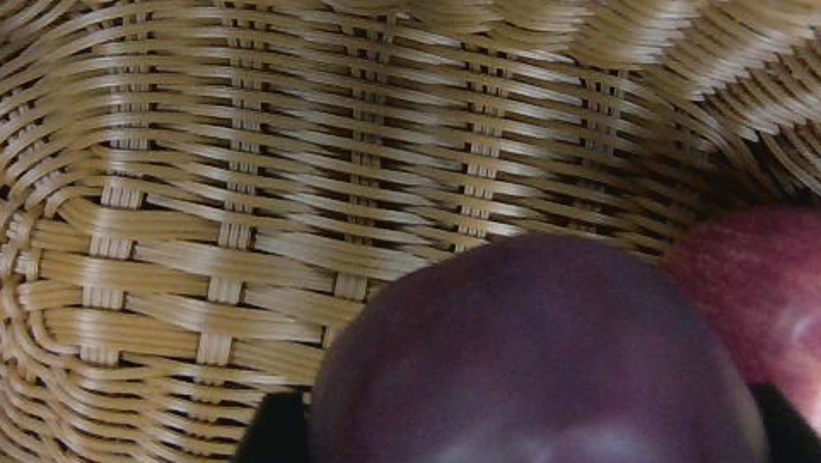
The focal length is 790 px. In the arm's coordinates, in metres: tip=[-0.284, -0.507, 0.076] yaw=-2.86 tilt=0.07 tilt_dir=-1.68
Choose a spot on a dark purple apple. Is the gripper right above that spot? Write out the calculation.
Dark purple apple: pixel (538, 393)
Where the gripper would land: (494, 320)
Gap right in the picture: about -0.001 m
Gap up in the picture: about 0.022 m, after correcting for the viewing angle (in raw pixels, the point is below the landing spot)
Picture right, in the arm's axes = (cos(yaw), sin(yaw)) = (cos(-2.86), sin(-2.86)) = (-0.961, -0.278)
Picture up, in the arm's axes = (-sin(yaw), cos(yaw)) = (0.278, -0.961)
Move = gap right * picture right + gap up * picture up = -0.001 * (-0.961, -0.278) + 0.022 * (0.278, -0.961) = (0.007, -0.021) m
New position = tip + move = (-0.284, -0.507) + (0.007, -0.021) = (-0.277, -0.528) m
Distance to move = sqrt(0.007^2 + (-0.021)^2) = 0.022 m
Lined up (within 0.02 m)? 0.022 >= 0.02, so no
